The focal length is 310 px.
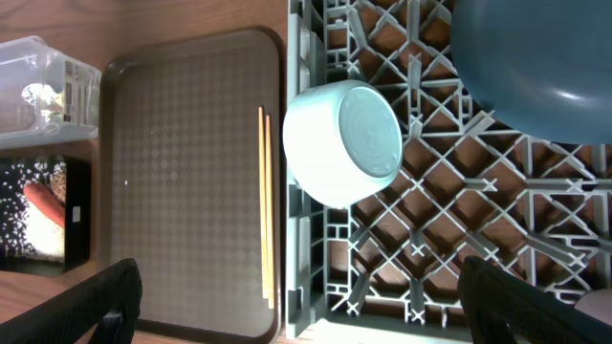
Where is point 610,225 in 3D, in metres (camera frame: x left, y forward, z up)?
(-0.274, 0.274, -0.049)

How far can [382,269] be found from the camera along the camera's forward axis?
0.345 metres

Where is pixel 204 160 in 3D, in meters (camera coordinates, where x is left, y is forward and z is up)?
(0.136, 0.425, 0.014)

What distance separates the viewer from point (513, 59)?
230mm

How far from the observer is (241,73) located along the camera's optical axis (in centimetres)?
41.1

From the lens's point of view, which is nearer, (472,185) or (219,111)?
(472,185)

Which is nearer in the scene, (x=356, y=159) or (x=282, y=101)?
(x=356, y=159)

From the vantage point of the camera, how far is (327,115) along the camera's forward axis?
24.8 centimetres

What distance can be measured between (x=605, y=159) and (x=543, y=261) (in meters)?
0.107

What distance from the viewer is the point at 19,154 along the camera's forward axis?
21.70 inches

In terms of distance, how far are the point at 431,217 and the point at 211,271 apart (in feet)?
0.939

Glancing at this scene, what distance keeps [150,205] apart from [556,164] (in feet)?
1.610

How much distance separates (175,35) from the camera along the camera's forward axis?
45.2 cm

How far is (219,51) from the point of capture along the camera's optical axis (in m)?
0.423

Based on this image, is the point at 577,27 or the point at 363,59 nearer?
the point at 577,27

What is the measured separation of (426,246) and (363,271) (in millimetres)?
75

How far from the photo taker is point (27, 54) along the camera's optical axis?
446 mm
